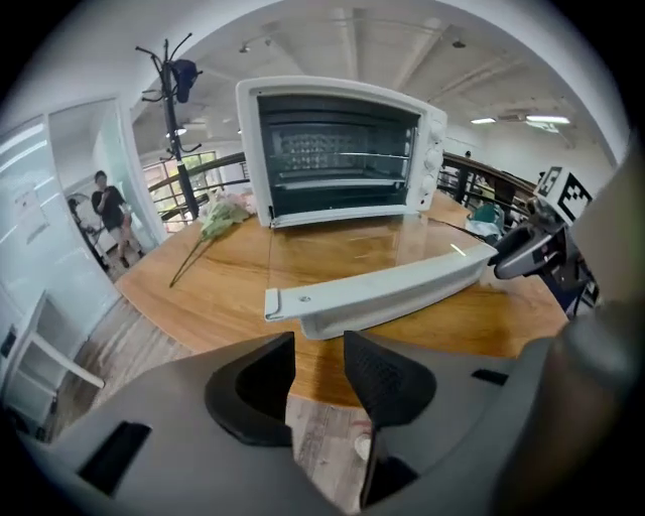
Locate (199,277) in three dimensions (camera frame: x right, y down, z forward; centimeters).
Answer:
(-18.9, 3.1, 20.2)

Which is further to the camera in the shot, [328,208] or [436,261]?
[328,208]

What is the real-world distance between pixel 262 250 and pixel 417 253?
271 millimetres

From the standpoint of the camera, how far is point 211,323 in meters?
0.144

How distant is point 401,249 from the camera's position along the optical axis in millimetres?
248

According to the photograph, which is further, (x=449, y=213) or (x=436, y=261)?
(x=449, y=213)

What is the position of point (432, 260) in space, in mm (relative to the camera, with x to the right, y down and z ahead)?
(121, 3, 139)

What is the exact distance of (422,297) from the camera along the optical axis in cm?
14.0

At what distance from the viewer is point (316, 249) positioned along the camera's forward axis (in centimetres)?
25.3

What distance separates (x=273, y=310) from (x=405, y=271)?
0.380 ft

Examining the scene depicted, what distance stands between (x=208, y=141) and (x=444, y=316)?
21.866 ft

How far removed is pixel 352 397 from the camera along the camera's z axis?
9.2cm

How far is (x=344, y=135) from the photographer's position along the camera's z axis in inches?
15.45

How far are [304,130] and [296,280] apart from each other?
434 millimetres

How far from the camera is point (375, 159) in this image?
0.391m

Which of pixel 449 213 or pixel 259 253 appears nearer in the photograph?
pixel 259 253

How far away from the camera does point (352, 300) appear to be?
0.118 meters

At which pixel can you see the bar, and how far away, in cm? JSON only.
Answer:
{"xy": [383, 293], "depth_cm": 11.5}
